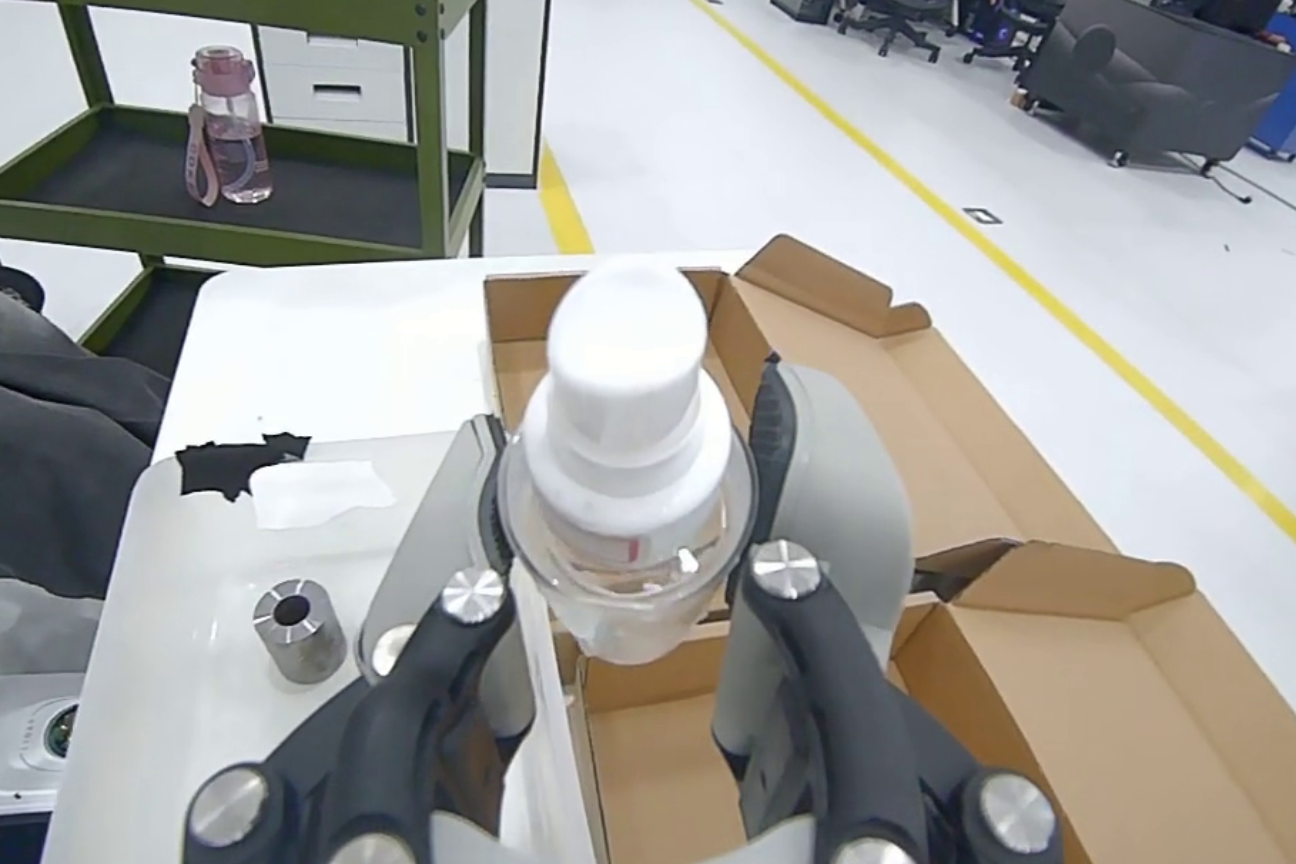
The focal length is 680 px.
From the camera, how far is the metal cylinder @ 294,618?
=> 36.9 cm
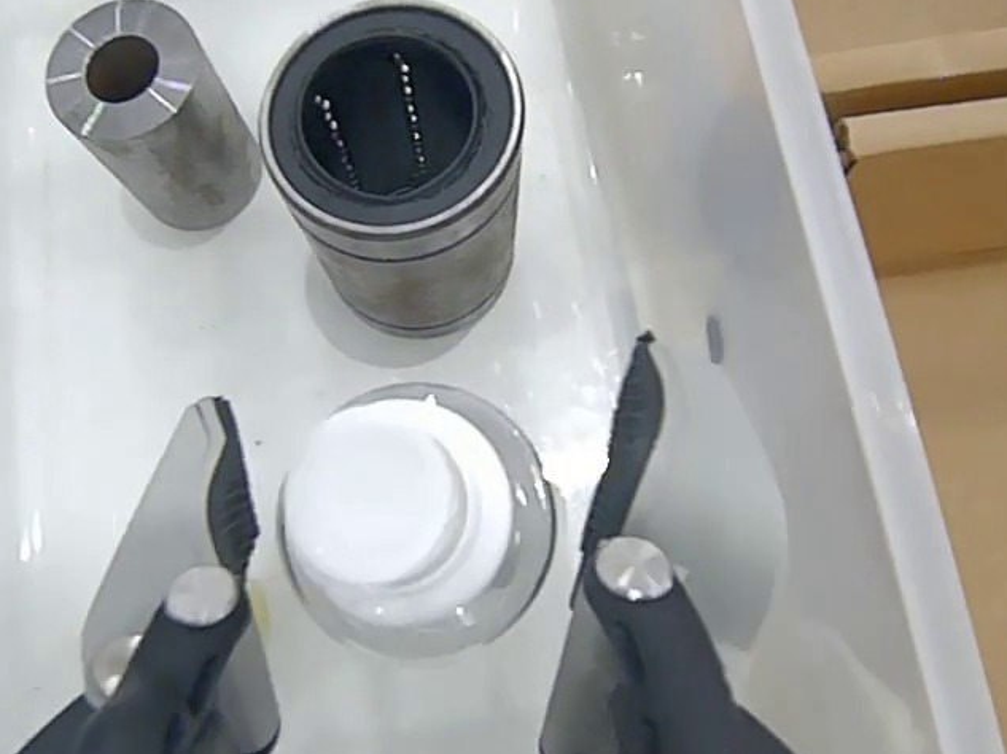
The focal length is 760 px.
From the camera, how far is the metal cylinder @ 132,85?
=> 18.6 cm
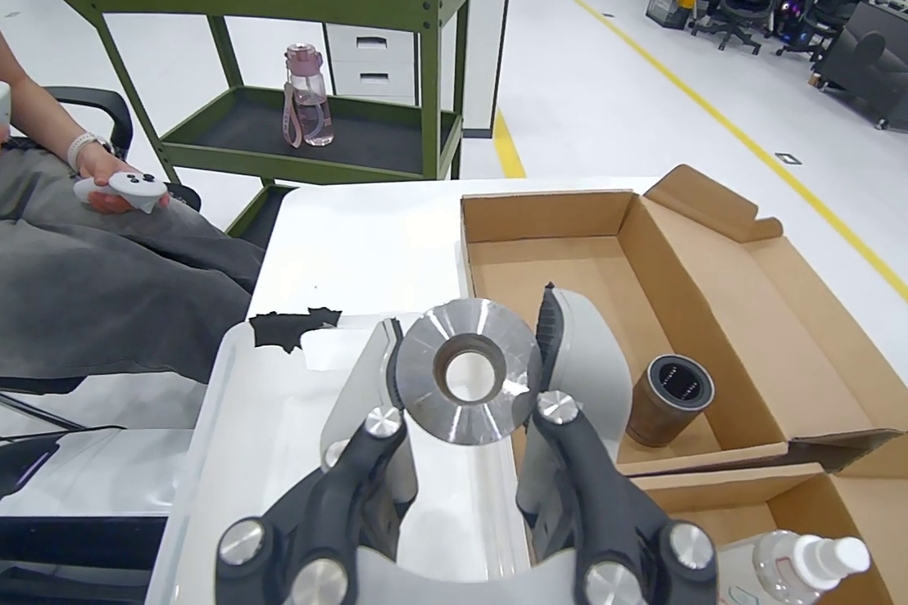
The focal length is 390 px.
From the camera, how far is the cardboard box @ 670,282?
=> 41.0 cm
